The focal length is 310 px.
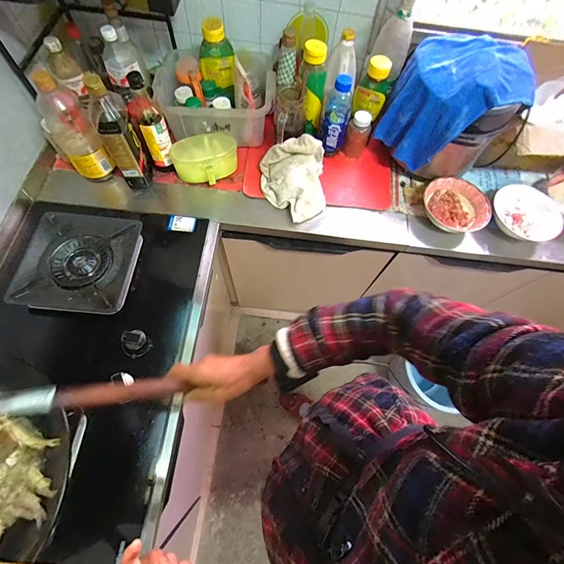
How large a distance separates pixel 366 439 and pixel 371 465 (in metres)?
0.07

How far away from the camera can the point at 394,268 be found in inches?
50.25

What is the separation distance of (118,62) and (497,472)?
102.6cm

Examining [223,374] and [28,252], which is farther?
[28,252]

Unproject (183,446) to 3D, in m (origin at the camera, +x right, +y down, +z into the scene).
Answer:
(-0.361, 0.603, 1.143)

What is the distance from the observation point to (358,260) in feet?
4.11

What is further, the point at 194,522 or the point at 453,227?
the point at 194,522

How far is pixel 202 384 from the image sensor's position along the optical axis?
444 millimetres

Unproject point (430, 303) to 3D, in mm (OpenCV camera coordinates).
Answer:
(172, 25, 361)

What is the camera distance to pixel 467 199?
0.81m

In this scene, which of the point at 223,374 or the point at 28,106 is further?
the point at 28,106

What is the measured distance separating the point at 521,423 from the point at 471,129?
0.71m

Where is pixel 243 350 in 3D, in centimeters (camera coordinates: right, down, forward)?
(-16.8, 29.9, 135.9)

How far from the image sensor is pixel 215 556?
1028mm

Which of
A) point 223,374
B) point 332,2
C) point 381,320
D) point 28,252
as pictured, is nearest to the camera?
point 381,320

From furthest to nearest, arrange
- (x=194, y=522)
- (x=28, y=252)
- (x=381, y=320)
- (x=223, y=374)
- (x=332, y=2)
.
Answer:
(x=194, y=522), (x=332, y=2), (x=28, y=252), (x=223, y=374), (x=381, y=320)

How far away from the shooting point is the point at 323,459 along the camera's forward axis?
1.493 feet

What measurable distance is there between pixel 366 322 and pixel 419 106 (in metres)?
0.58

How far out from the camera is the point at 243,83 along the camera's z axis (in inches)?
29.47

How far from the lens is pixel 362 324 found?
403 mm

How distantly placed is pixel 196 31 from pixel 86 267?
26.34 inches

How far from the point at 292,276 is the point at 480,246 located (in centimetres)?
73.1

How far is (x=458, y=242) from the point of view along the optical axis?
31.85 inches
